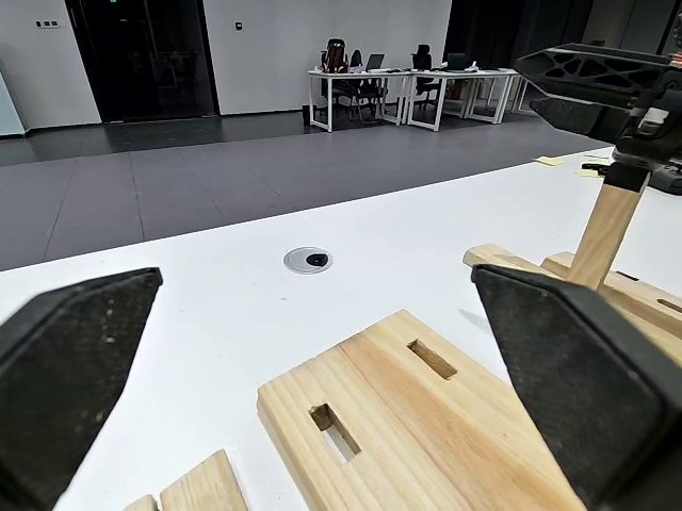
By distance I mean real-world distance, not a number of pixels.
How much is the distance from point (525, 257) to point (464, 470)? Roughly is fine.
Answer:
About 0.33 meters
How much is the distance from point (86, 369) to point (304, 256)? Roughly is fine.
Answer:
About 0.35 meters
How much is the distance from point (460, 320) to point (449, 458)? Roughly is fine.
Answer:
About 0.16 meters
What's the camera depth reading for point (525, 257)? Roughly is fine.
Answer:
About 0.42 meters
